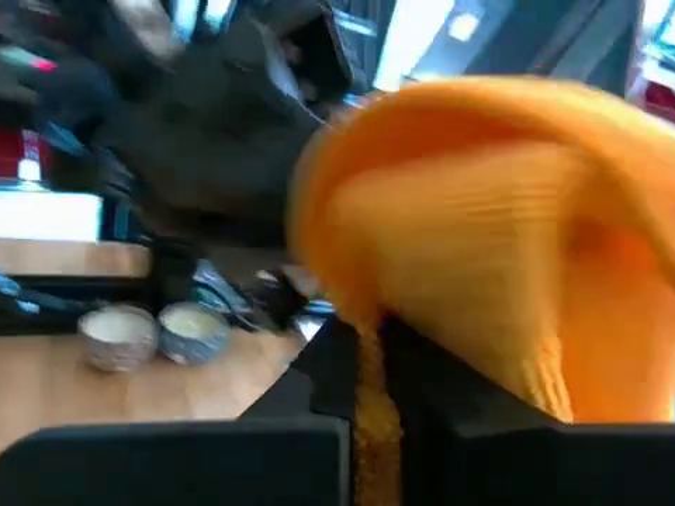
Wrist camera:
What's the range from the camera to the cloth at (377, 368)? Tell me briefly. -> Its depth is about 8.7 cm.
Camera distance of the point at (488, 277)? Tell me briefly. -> About 8.4 cm from the camera.
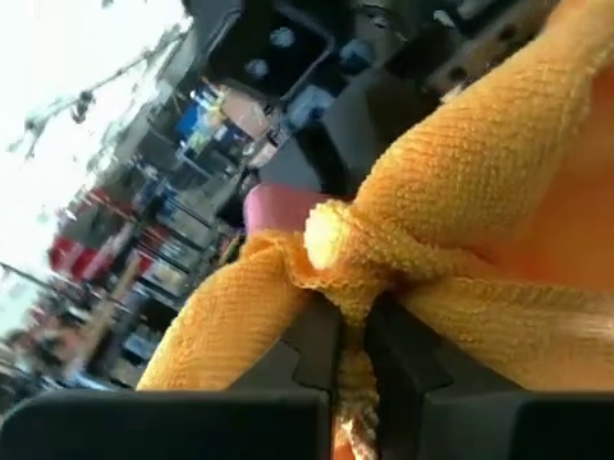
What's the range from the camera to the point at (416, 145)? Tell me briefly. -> Its depth is about 9.1 cm.
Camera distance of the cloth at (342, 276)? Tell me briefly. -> About 8.6 cm from the camera.
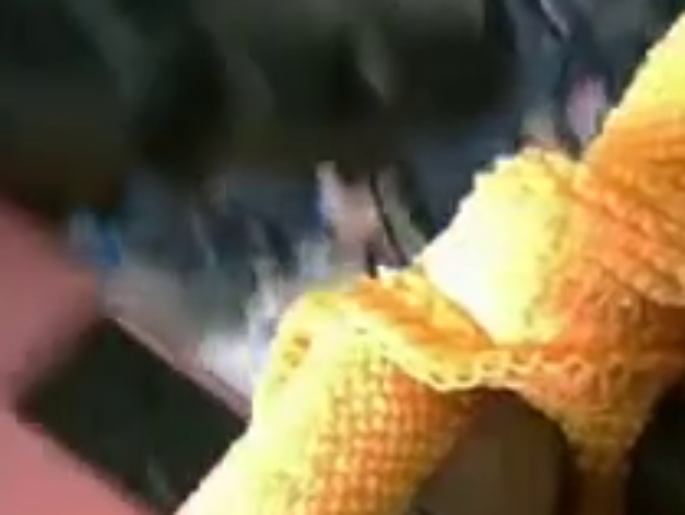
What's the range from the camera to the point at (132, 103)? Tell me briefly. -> Its depth is about 19.3 cm.
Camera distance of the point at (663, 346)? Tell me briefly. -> About 8.4 cm from the camera.
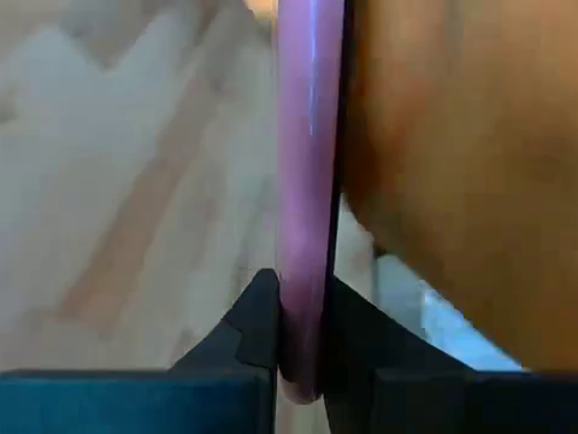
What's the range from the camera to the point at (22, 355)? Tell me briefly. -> Its depth is about 16.8 cm.
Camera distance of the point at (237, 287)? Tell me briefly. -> About 31.5 cm from the camera.
